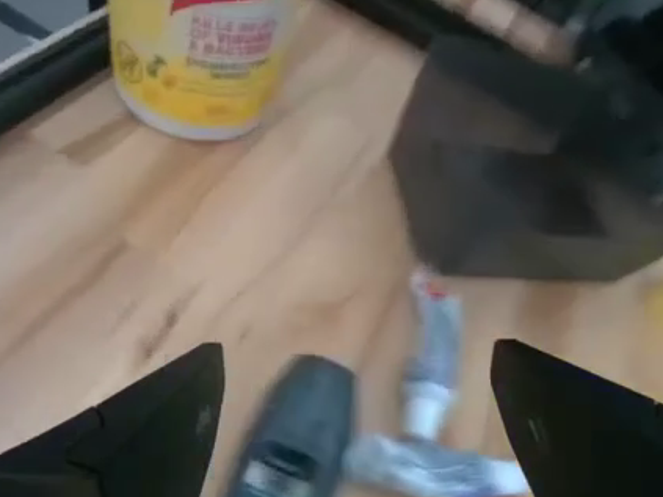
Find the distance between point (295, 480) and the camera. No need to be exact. 20 cm
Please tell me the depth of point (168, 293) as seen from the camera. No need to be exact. 27 cm
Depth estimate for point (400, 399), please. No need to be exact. 28 cm
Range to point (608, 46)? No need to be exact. 49 cm
